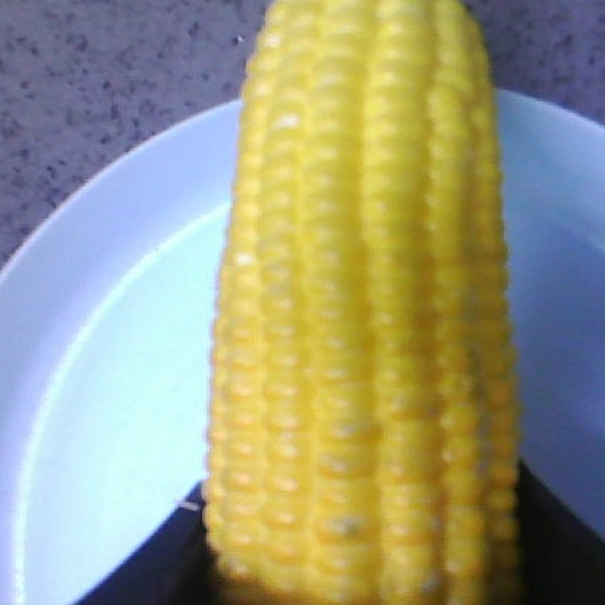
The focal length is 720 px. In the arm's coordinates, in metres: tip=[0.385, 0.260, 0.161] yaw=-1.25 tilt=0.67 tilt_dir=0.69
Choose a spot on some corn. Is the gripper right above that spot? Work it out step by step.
Corn: at (362, 431)
Spot straight below the gripper: (371, 531)
Gap right in the image ~ 0.008 m
Gap up in the image ~ 0.012 m
Image right, in the arm's axes = (cos(yaw), sin(yaw)) = (cos(-1.25), sin(-1.25)) = (0.315, -0.949)
Image up, in the arm's axes = (-sin(yaw), cos(yaw)) = (0.949, 0.315)
Move = gap right * image right + gap up * image up = 0.008 * (0.315, -0.949) + 0.012 * (0.949, 0.315) = (0.014, -0.004) m
Target = tip + move = (0.385, 0.260) + (0.014, -0.004) = (0.399, 0.256) m
Length of the move = sqrt(0.014**2 + (-0.004)**2) = 0.015 m
Lined up (within 0.02 m)? 0.015 < 0.02, so yes
